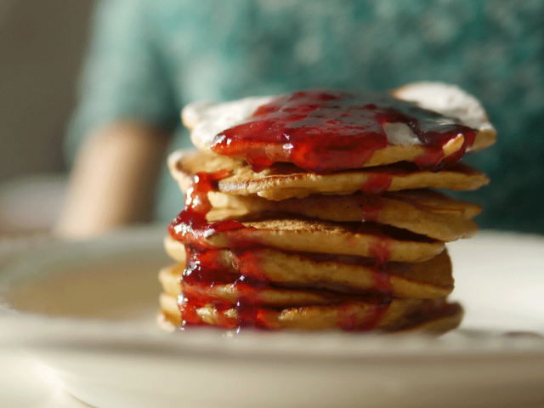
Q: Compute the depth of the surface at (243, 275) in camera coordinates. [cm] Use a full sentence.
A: The surface at (243, 275) appears at a camera distance of 25.0 centimeters.
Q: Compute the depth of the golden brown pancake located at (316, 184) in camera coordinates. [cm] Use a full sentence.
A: The golden brown pancake located at (316, 184) appears at a camera distance of 23.9 centimeters.
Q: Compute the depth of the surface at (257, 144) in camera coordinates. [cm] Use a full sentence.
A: The surface at (257, 144) appears at a camera distance of 24.4 centimeters.
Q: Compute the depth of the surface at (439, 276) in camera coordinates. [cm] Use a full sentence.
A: The surface at (439, 276) appears at a camera distance of 26.5 centimeters.
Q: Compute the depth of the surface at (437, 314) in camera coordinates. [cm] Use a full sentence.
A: The surface at (437, 314) appears at a camera distance of 27.4 centimeters.
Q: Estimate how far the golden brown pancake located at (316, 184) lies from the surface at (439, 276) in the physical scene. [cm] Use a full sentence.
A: The Euclidean distance from the surface at (439, 276) to the golden brown pancake located at (316, 184) measures 5.8 centimeters.
